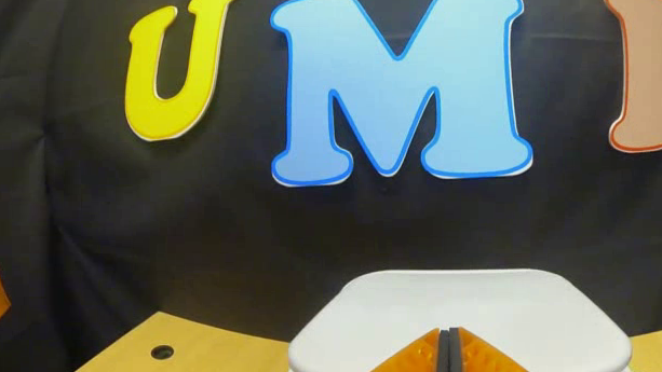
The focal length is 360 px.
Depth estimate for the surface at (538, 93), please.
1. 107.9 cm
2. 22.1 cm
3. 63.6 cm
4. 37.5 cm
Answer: 4.
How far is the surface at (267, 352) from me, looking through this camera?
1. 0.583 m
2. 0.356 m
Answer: 1.
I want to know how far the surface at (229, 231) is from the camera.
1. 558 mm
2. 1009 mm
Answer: 1.
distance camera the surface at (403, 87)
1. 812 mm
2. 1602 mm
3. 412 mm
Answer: 3.
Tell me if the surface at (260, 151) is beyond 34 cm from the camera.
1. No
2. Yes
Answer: 2.
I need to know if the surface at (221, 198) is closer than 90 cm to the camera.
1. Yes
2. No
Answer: 1.
